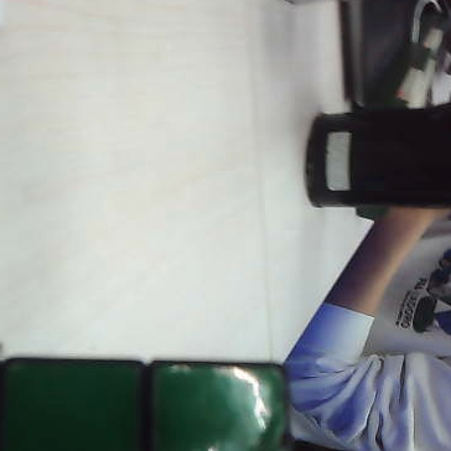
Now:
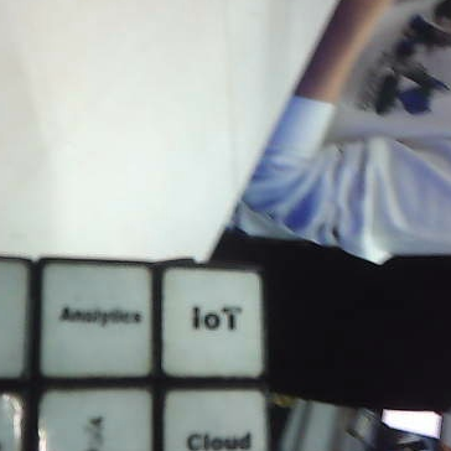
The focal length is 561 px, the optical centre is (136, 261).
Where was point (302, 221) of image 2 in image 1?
[346, 426]
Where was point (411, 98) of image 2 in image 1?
[449, 321]
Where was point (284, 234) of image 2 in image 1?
[331, 442]
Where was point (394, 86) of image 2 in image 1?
[432, 308]
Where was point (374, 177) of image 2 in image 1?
[415, 389]
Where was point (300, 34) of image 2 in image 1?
[333, 251]
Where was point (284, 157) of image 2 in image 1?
[323, 360]
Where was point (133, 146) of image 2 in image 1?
[180, 308]
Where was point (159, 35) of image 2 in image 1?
[207, 231]
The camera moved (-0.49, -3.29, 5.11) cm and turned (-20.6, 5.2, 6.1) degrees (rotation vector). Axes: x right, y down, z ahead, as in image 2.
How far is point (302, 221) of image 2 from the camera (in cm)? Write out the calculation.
Match in image 1: (346, 426)
Lens distortion: small
Corrected for the turn = (346, 426) rotated by (20.6, -5.2, -6.1) degrees = (289, 199)
Parallax in y = 199 - 221 = -22 px
Pixels from centre = 199 - 261 = -62 px
Depth = (focal length * move down - pixels from centre * move ahead) / parallax = (561 * (-3.29) - (-62) * 5.11) / (-22) = (-1845.69 - (-316.82)) / (-22) = -1528.87 / (-22) = 69.5 cm
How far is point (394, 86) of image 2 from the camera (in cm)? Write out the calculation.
Match in image 1: (432, 308)
Lens distortion: small
Corrected for the turn = (432, 308) rotated by (20.6, -5.2, -6.1) degrees = (373, 75)
Parallax in x = 373 - 394 = -21 px
Pixels from centre = 373 - 136 = 237 px
Depth = (focal length * move right - pixels from centre * move ahead) / parallax = (561 * (-0.49) - 237 * 5.11) / (-21) = (-274.89 - 1211.07) / (-21) = -1485.96 / (-21) = 70.8 cm
